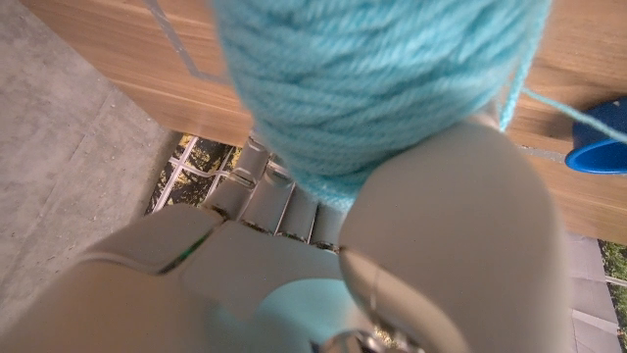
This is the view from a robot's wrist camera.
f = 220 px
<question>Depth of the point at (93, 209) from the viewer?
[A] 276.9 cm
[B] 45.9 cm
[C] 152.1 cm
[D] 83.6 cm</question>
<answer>B</answer>
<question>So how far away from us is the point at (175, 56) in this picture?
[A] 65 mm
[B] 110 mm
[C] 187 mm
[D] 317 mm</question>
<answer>D</answer>
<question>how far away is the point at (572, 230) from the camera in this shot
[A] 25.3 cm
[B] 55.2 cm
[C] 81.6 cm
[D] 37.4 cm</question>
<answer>B</answer>
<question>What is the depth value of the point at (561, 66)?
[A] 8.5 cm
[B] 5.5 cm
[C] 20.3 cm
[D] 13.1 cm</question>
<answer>C</answer>
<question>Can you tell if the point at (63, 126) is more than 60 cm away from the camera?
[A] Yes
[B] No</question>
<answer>B</answer>
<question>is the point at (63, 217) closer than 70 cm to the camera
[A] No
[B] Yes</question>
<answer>B</answer>
